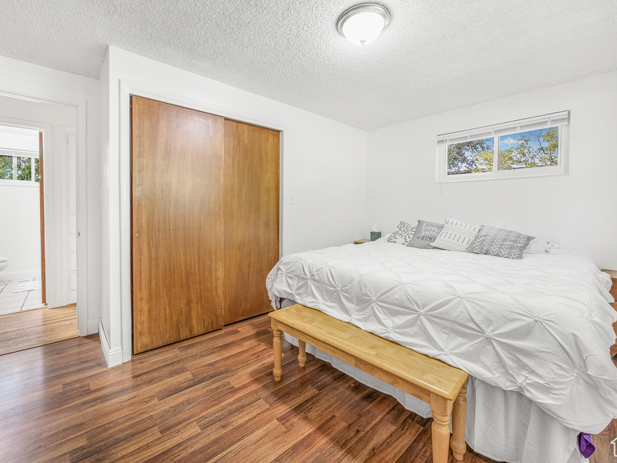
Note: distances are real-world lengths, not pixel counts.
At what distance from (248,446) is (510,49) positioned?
3260 millimetres

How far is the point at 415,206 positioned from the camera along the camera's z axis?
13.1 ft

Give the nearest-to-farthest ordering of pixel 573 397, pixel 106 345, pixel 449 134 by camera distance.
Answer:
pixel 573 397, pixel 106 345, pixel 449 134

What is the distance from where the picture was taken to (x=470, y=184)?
3.52 metres

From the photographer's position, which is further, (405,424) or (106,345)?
(106,345)

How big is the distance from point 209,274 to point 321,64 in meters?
2.17

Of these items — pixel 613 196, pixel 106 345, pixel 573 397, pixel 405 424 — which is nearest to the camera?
pixel 573 397

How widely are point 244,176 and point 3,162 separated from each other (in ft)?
14.7

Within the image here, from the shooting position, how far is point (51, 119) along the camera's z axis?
2.97 metres

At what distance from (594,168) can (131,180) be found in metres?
4.15

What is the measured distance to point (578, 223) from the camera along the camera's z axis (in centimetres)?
289

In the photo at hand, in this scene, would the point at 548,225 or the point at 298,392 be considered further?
the point at 548,225

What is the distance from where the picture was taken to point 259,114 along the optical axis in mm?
3076

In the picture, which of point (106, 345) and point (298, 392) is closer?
point (298, 392)

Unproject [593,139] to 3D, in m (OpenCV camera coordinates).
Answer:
(2.66, -0.86, 2.81)

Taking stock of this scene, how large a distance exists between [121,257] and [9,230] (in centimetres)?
399

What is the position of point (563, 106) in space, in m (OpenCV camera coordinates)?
(2.50, -1.23, 2.93)

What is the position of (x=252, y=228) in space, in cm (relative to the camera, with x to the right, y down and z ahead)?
(-63, -3, 311)

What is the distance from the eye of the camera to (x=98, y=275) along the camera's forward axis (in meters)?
2.65

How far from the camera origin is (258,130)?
3.11 m

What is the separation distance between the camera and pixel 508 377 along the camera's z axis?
134 centimetres

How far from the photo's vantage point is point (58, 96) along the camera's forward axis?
238cm

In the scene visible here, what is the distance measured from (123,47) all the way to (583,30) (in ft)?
11.0
